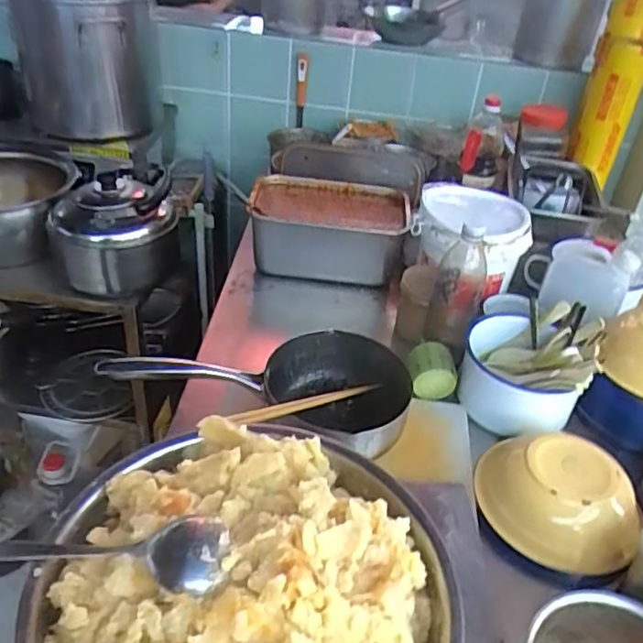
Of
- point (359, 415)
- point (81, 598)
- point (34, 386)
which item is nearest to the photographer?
point (81, 598)

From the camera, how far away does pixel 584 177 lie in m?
1.165

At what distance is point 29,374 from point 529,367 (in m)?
1.016

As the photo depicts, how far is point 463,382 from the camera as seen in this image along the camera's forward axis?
0.867m

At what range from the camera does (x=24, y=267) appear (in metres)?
1.168

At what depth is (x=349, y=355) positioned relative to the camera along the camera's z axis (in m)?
0.838

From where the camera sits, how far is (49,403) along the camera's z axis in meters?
1.337

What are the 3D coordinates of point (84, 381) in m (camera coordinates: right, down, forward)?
(-0.515, 0.130, 1.369)

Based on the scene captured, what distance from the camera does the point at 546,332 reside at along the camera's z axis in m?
0.878

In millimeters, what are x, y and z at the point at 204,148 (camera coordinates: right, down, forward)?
(-260, -384, 1399)

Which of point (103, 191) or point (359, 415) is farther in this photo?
point (103, 191)

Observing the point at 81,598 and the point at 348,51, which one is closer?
the point at 81,598

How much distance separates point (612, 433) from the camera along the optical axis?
81.2cm

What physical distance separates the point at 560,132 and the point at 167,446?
101.5 centimetres

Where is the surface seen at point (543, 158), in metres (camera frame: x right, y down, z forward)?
(0.435, -0.318, 1.232)

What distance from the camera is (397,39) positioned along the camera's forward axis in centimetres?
130.6

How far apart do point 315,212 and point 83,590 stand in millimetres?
697

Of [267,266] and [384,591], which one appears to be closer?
[384,591]

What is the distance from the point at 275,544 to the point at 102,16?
2.754 feet

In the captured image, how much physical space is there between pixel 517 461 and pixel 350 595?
0.354 metres

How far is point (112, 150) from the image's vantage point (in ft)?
3.994

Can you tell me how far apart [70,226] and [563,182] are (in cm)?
83.7

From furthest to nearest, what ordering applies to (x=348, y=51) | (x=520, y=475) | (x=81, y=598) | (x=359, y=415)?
(x=348, y=51), (x=359, y=415), (x=520, y=475), (x=81, y=598)
